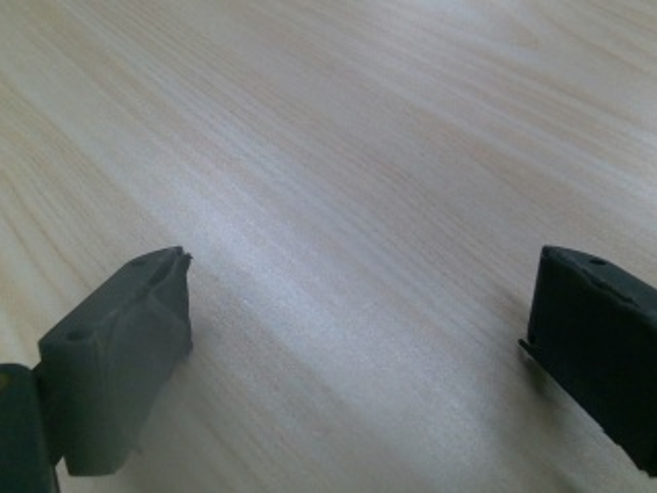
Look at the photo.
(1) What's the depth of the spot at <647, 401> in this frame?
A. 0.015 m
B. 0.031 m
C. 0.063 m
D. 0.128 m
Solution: C.
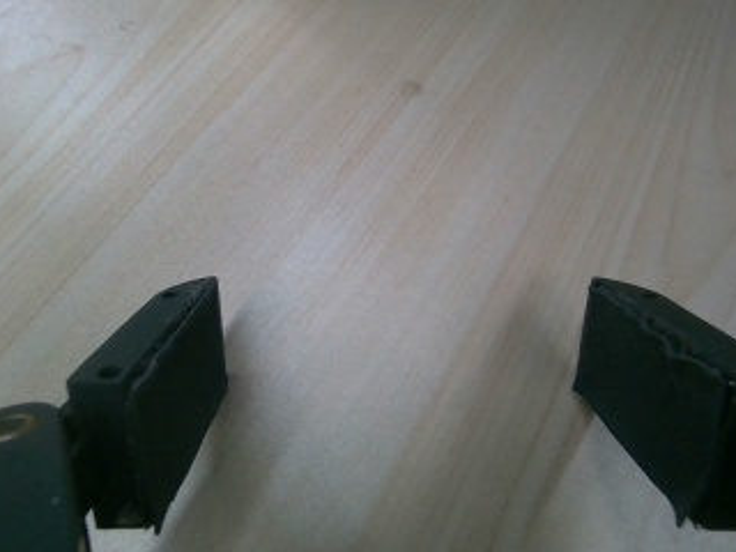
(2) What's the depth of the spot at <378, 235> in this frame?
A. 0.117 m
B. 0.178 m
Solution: A.
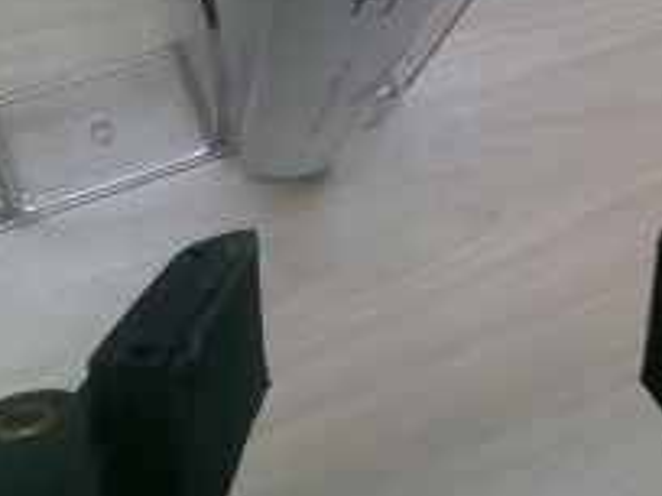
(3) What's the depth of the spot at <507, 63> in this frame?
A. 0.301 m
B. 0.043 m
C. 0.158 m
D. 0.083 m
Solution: A.
